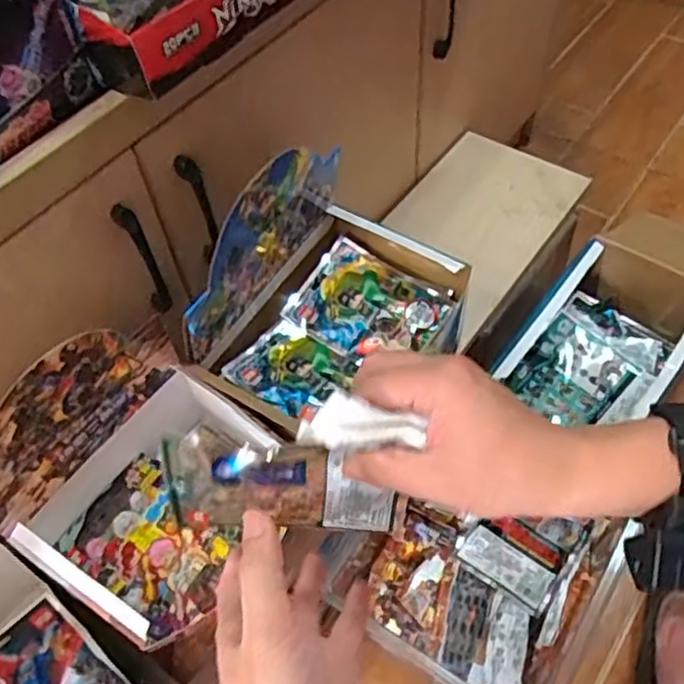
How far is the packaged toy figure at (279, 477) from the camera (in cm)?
44.0
